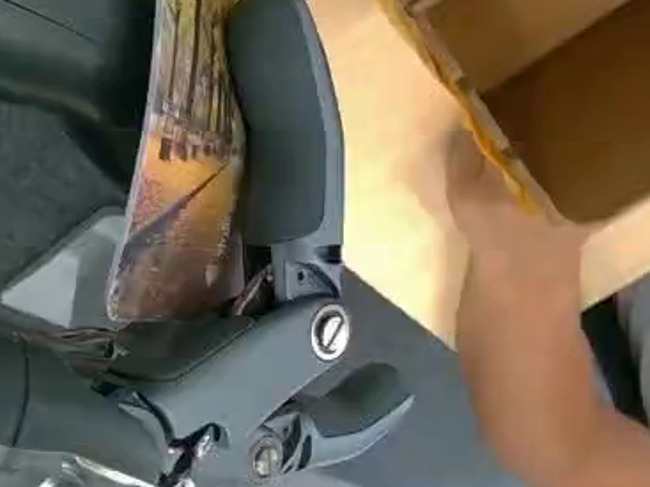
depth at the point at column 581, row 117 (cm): 24.0
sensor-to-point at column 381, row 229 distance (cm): 45.4
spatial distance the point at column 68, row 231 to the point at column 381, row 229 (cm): 118.3
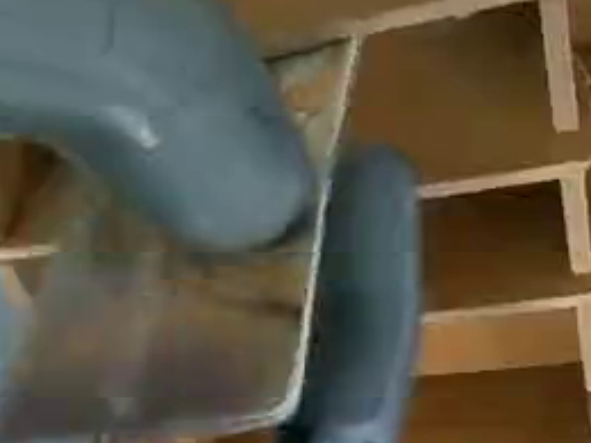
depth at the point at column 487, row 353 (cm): 23.1
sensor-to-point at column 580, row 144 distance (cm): 14.4
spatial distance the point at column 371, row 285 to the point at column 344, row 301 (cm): 0.4
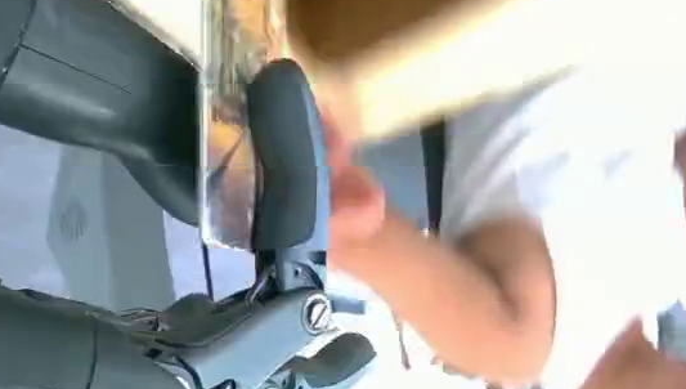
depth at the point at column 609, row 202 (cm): 71.2
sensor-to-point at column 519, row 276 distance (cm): 65.3
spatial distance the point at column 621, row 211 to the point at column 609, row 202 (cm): 2.0
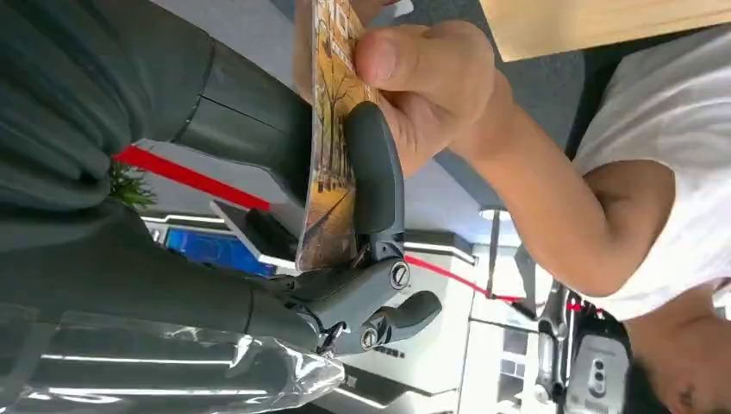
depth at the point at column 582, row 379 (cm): 136.7
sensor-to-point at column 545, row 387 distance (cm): 153.0
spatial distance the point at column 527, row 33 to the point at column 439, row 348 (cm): 506.8
